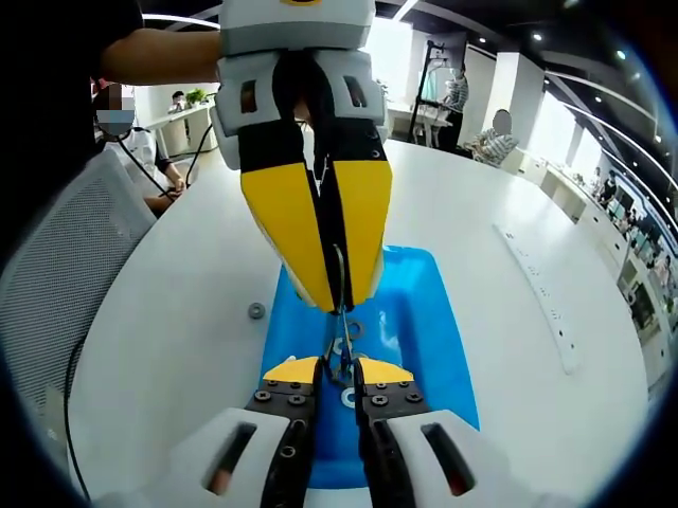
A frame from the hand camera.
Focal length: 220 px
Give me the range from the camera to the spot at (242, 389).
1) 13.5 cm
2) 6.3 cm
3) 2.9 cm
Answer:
1
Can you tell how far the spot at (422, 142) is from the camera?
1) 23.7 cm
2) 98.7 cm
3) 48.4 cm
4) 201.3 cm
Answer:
4
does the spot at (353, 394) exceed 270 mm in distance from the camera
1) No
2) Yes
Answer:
1
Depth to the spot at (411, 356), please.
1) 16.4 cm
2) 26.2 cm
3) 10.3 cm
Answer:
1
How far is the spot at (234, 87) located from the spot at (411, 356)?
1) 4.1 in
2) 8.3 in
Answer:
2
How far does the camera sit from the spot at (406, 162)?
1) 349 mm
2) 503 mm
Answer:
2
